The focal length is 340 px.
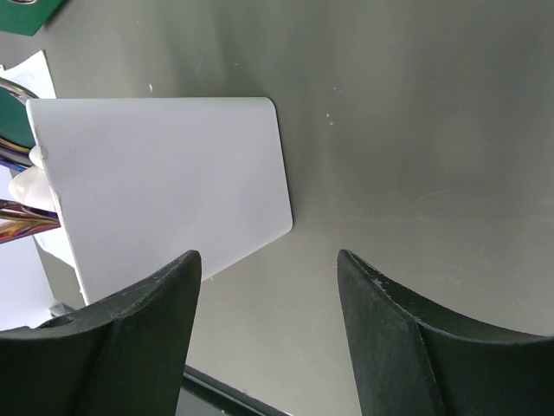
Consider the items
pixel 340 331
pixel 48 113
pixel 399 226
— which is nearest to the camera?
pixel 48 113

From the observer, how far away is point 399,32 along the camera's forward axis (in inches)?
6.19

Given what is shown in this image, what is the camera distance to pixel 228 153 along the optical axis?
181 mm

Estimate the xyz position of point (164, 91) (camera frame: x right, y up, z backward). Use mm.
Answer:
(-95, 100, -284)

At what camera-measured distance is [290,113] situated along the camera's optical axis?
20.9cm

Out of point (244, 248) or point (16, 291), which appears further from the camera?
point (16, 291)

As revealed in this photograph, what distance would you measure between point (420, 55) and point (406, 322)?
0.130 meters

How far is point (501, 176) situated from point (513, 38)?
0.055 m

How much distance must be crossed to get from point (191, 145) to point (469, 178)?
5.14 inches

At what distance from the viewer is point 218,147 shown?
0.572 ft

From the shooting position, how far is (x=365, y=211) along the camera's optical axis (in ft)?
0.639

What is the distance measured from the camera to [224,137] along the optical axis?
0.178 meters

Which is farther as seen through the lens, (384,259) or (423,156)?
(384,259)

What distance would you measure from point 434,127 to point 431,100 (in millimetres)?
13

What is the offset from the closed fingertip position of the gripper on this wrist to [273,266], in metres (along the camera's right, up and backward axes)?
(0.002, -0.022, -0.107)

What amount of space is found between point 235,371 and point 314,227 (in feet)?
0.652

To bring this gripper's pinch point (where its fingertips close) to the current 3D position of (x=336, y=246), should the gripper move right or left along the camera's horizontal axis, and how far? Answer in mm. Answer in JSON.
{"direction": "right", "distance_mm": 41}

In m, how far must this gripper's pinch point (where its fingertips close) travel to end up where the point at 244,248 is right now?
0.046

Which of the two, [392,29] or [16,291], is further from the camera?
[16,291]

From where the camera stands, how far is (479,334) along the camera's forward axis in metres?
0.062

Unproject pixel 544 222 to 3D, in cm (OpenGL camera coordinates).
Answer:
(11.3, -0.5, -14.2)

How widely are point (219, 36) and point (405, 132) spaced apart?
0.143 metres

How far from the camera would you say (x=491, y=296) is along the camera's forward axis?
6.44 inches

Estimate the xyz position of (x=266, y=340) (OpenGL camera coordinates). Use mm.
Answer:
(-9, -110, -288)

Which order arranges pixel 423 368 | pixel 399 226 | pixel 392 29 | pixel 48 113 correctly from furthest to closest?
pixel 399 226 → pixel 392 29 → pixel 48 113 → pixel 423 368

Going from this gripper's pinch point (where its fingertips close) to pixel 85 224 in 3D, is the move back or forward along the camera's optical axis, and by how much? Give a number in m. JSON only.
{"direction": "back", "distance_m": 0.026}

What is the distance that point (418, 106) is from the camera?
16.1 centimetres
